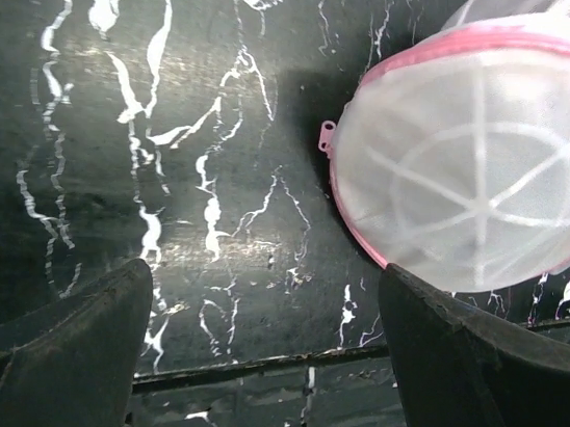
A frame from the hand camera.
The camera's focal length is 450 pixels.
(1) From this vantage point, how far off is point (216, 183)?
Solution: 0.241 meters
(2) What's the camera's distance to point (91, 80)?
Solution: 0.206 meters
(3) What's the camera depth reading for point (230, 255)?
Solution: 0.252 meters
(4) Can you see whether point (234, 228) or point (10, 80) is farther from the camera?
Solution: Point (234, 228)
(5) For this image, determine the depth of point (139, 139).
Solution: 0.220 meters
(6) Find the depth of point (107, 191).
Solution: 0.217 meters
